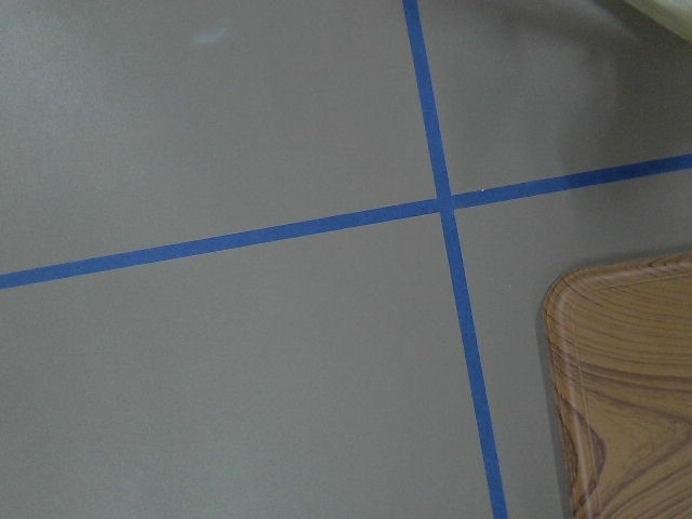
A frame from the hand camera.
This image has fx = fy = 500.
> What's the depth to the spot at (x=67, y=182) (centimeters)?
34.9 cm
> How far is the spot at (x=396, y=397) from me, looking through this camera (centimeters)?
34.8 cm
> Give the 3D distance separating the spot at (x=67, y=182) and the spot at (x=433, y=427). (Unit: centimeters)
30.6 cm
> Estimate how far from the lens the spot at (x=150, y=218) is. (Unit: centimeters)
34.8 cm
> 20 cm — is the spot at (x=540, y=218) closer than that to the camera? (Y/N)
N
